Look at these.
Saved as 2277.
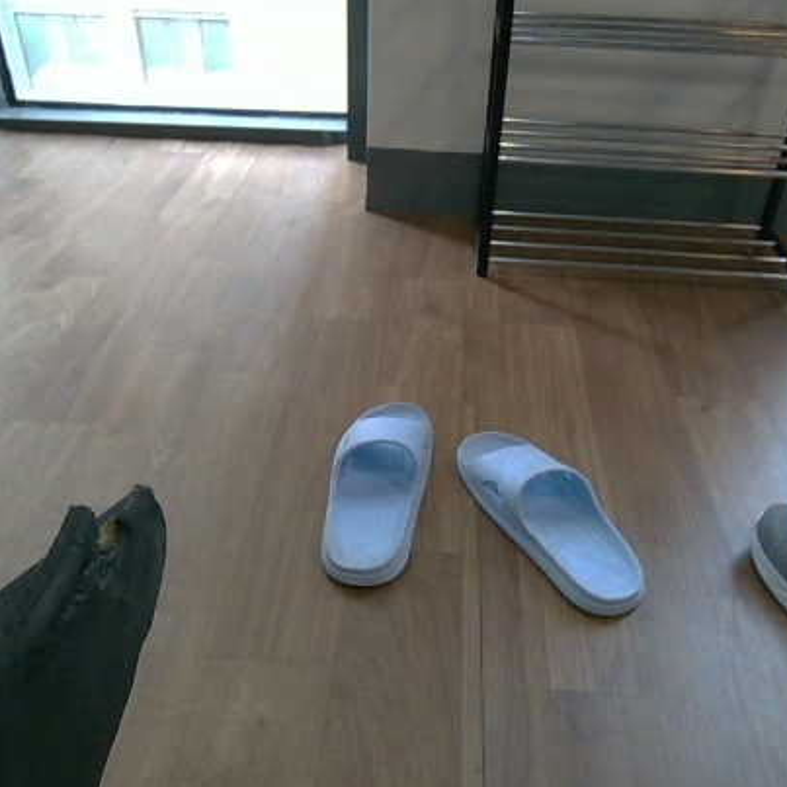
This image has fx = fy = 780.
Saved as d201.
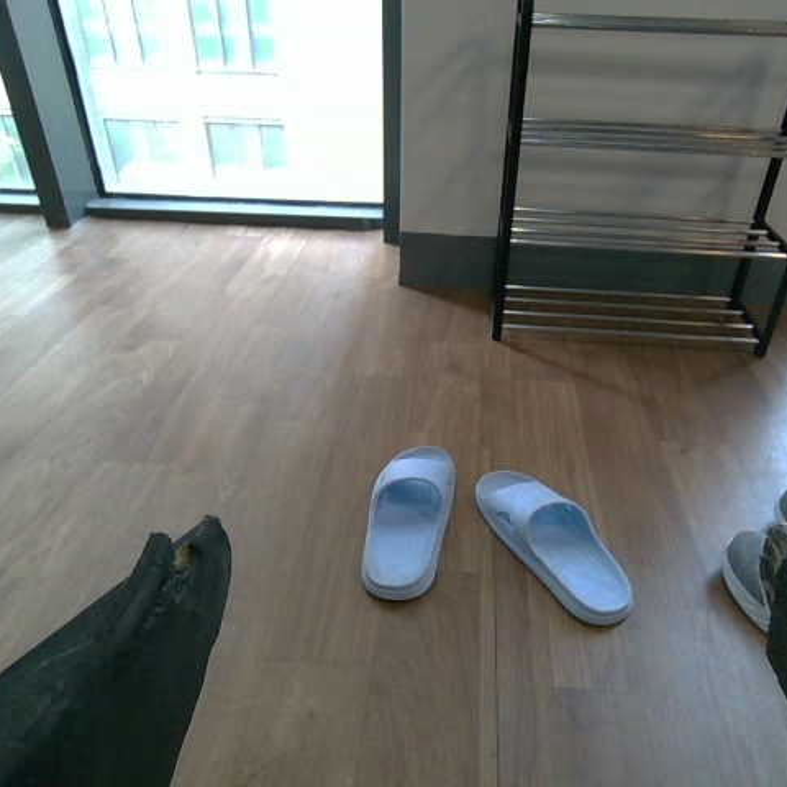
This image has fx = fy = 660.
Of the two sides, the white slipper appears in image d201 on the right.
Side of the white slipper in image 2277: right.
